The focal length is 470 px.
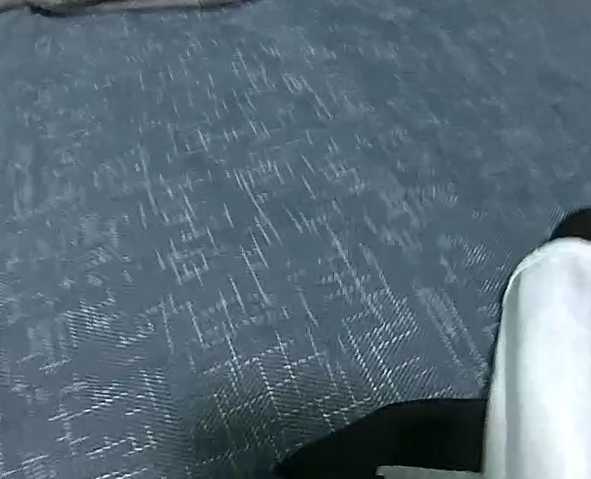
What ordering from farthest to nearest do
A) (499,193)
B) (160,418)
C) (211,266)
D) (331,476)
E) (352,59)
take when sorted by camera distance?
(352,59)
(499,193)
(211,266)
(160,418)
(331,476)

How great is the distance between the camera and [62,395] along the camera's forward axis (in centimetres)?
13.1

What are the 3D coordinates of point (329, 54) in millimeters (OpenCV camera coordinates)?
(19, -112, 265)

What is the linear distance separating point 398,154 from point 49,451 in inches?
7.11

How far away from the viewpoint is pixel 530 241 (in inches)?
7.18

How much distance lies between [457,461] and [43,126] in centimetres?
23.6

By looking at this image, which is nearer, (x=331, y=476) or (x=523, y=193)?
(x=331, y=476)

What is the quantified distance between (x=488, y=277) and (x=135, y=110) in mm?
178

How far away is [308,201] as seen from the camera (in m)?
0.185

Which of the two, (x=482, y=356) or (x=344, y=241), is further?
(x=344, y=241)

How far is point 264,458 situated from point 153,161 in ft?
0.436

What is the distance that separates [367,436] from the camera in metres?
0.114

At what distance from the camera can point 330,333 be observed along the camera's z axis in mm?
149

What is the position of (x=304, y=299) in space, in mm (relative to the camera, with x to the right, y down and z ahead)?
(3, 20, 157)

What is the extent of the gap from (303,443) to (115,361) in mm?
66

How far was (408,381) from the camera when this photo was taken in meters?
0.140

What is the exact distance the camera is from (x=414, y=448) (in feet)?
0.367

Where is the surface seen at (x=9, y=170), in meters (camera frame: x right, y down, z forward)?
(-0.134, -0.041, 0.195)

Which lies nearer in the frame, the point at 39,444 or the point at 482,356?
the point at 39,444

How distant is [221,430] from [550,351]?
0.317 ft

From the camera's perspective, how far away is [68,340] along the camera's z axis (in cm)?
14.3

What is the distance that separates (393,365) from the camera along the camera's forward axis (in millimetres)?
143

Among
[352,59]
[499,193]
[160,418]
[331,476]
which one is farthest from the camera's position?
[352,59]
